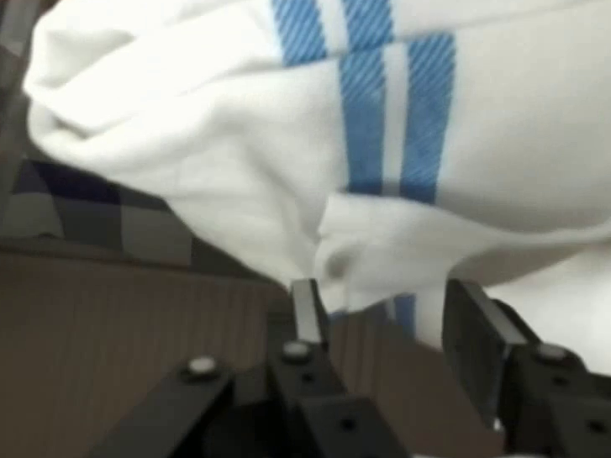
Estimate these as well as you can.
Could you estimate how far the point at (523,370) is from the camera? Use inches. 5.1 in
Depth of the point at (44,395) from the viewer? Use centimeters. 42.4 cm
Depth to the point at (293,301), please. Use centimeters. 15.4 cm
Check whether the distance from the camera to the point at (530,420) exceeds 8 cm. yes
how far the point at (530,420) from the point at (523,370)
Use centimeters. 1.0 cm
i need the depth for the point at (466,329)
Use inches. 6.5 in
